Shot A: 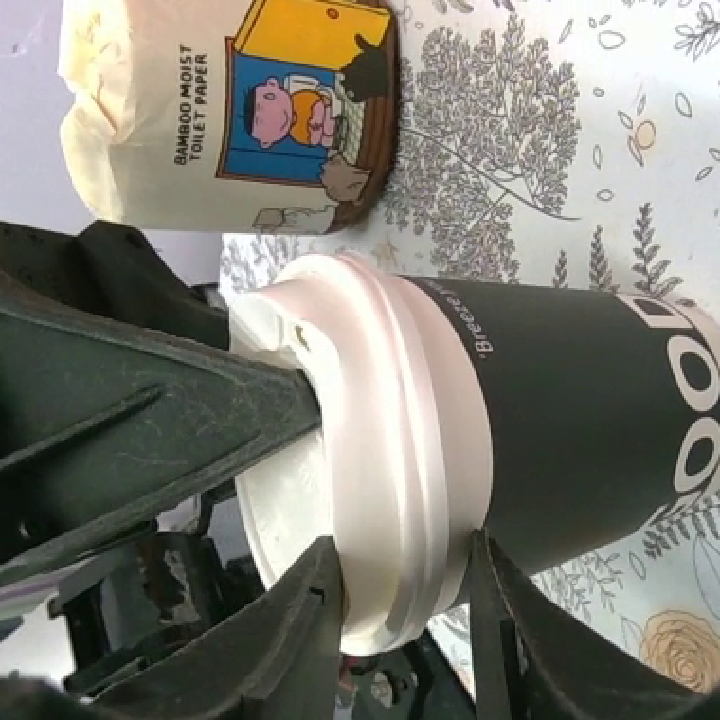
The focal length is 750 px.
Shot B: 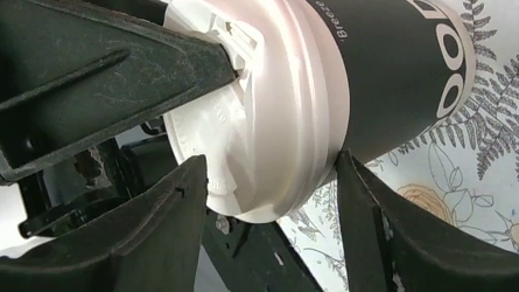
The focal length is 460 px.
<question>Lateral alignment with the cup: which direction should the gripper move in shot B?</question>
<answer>right</answer>
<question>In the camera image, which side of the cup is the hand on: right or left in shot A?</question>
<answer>left</answer>
